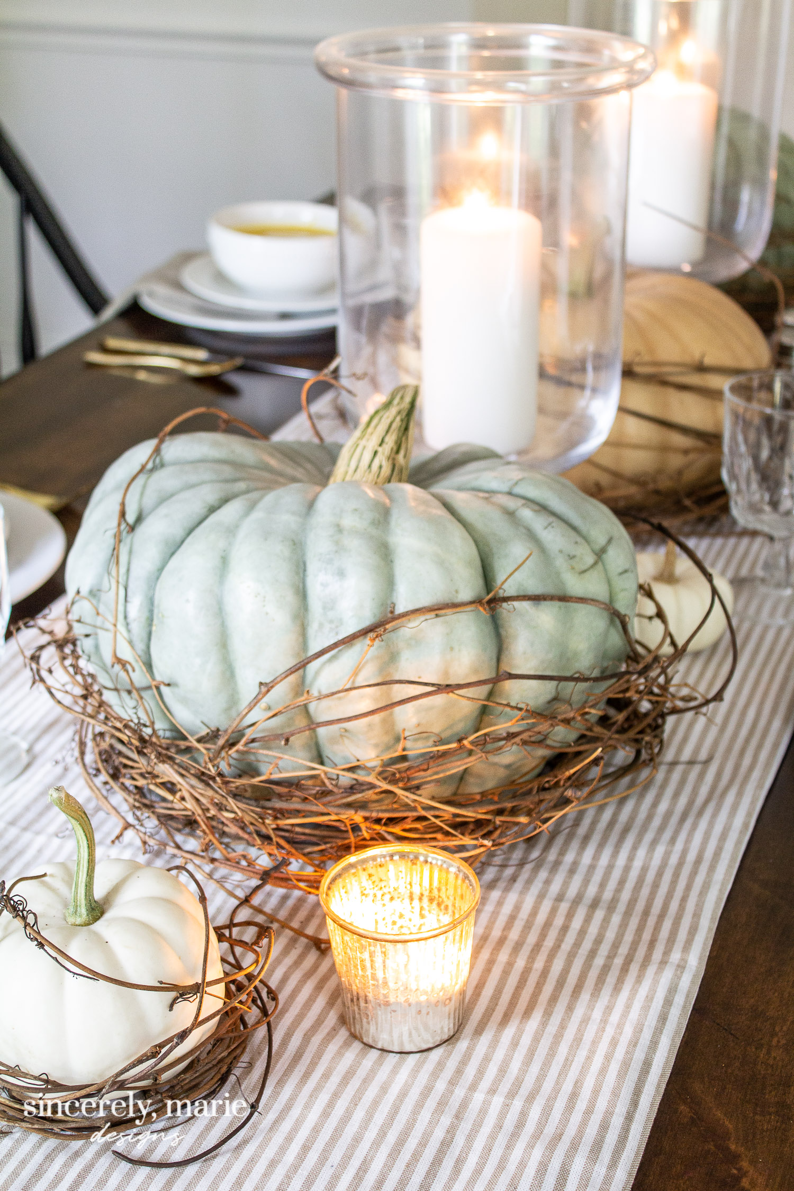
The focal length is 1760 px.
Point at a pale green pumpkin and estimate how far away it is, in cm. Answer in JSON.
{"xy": [338, 574], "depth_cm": 85.4}
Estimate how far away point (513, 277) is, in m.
1.03
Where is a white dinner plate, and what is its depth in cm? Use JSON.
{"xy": [222, 317], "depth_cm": 150.3}
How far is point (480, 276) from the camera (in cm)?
102.8
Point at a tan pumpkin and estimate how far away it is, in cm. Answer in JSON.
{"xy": [669, 410], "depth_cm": 120.9}
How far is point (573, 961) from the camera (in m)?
0.86
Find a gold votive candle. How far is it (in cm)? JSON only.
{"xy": [401, 942], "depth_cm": 78.3}
